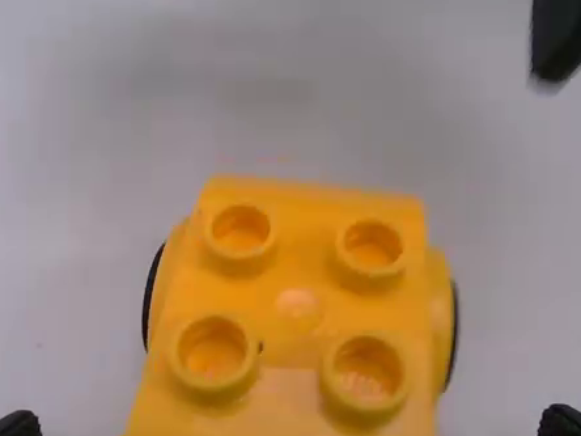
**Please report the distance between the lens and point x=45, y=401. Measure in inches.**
4.3 inches

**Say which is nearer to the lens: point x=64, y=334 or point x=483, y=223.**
point x=64, y=334

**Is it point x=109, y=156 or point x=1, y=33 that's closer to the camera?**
point x=109, y=156

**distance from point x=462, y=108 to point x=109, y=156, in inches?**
4.7 inches

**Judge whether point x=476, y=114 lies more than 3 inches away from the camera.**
yep

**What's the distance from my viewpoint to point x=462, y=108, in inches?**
7.1 inches

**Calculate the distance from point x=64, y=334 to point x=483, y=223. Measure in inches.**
4.6 inches

